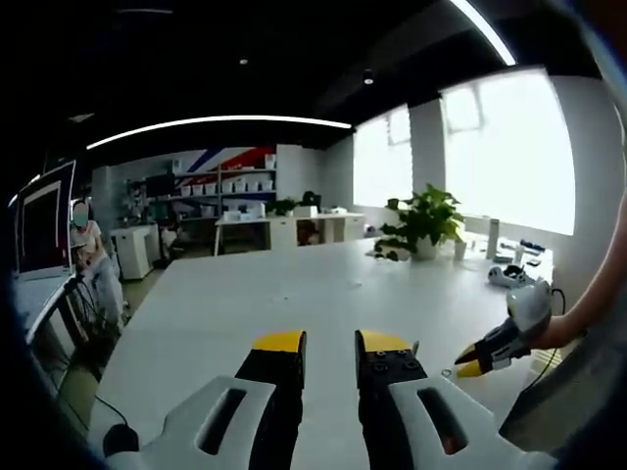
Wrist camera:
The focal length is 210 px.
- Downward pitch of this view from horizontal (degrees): 11 deg
